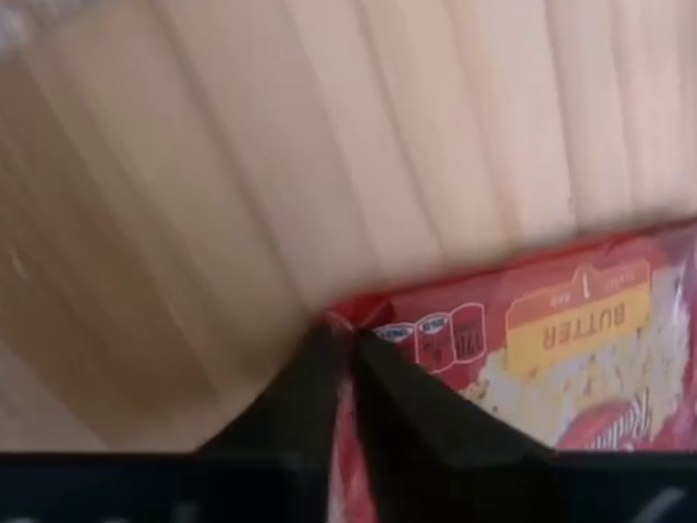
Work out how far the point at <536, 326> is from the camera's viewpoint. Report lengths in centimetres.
13.2cm

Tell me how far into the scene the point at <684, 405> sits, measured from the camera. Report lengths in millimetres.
180mm

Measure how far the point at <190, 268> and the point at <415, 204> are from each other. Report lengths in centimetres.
5.4cm

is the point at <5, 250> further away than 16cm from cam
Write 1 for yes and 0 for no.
0

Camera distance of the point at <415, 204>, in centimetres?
11.6cm

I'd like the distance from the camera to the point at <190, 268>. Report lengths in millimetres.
87mm

